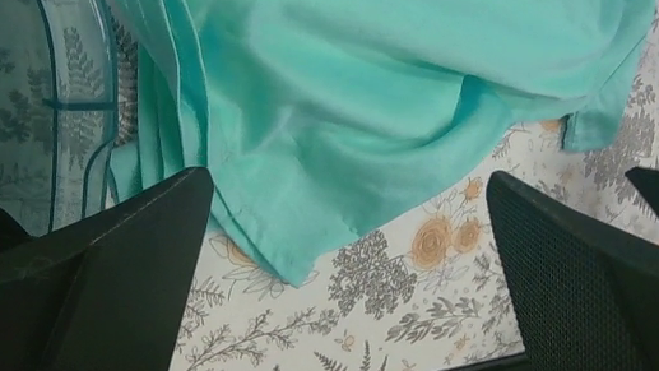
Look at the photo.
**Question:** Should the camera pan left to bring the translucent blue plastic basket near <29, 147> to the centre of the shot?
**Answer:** Yes

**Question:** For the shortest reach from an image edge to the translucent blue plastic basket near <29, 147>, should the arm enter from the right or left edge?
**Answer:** Left

